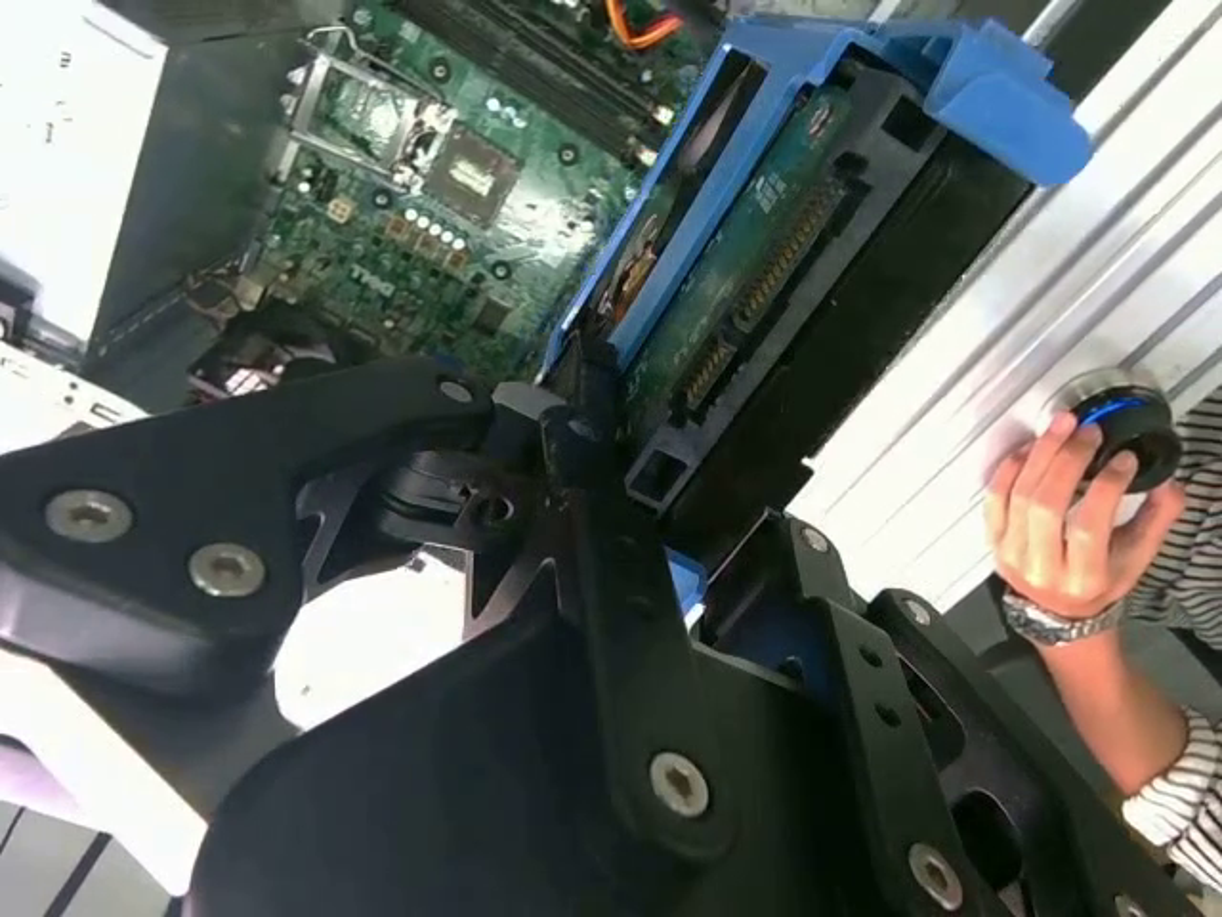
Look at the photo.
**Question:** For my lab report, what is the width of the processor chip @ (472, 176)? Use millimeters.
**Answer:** Close to 40 mm.

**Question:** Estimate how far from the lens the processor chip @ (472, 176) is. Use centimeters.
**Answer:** Maybe 40.4 cm.

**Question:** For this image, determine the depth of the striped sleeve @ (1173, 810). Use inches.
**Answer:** I'd say 24.3 in.

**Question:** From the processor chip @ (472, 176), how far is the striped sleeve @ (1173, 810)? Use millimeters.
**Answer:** They're about 727 mm apart.

